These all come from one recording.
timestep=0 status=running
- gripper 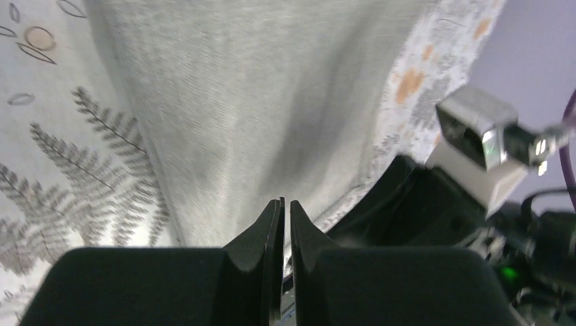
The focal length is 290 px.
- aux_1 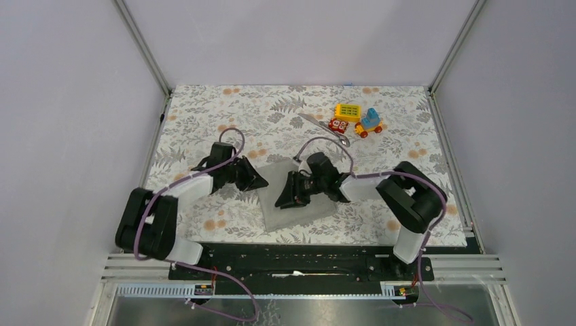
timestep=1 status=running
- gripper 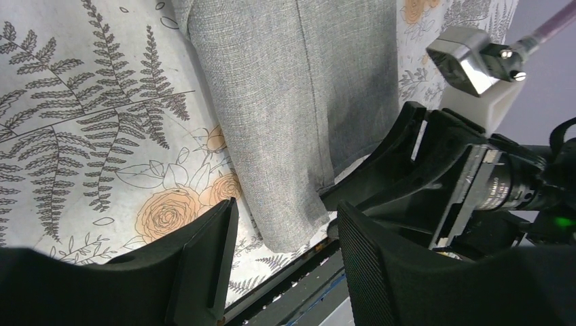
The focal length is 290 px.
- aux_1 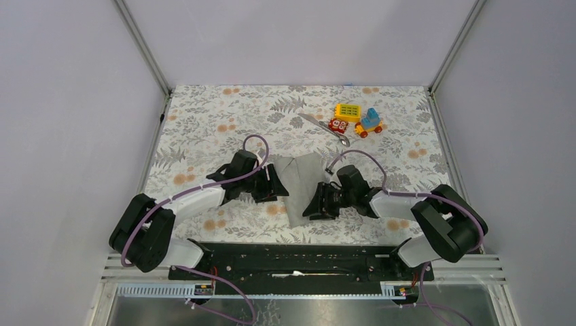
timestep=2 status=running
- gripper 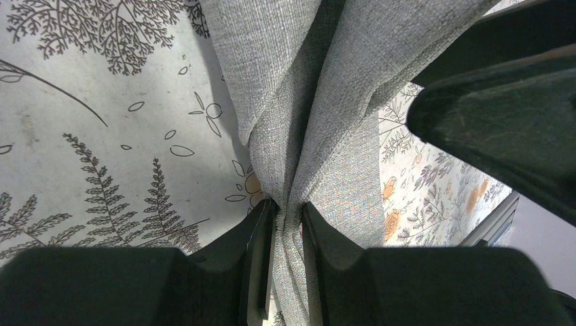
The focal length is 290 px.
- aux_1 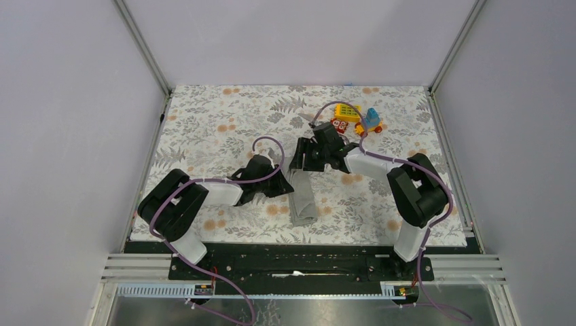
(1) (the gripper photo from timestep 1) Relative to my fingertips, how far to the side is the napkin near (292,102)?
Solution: right by 0.004m
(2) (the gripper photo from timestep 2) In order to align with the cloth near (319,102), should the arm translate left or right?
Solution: right
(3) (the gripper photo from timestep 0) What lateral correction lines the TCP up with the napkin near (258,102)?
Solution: left by 0.017m
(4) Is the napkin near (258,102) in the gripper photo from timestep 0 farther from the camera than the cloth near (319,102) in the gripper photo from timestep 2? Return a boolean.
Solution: true
